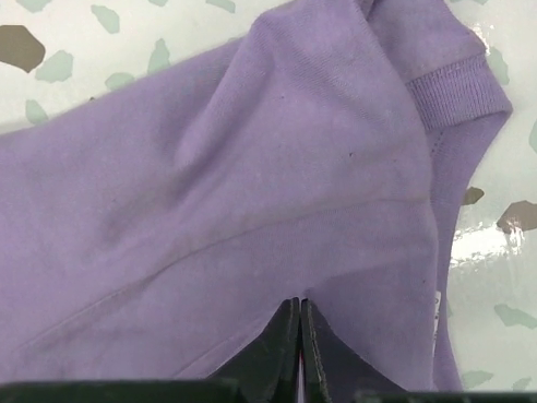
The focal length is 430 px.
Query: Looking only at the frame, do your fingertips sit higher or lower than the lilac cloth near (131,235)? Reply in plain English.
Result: In the frame, the fingertips appear lower than the lilac cloth near (131,235).
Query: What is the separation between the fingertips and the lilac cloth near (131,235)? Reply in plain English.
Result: Straight-line range from the fingertips to the lilac cloth: 72 millimeters.
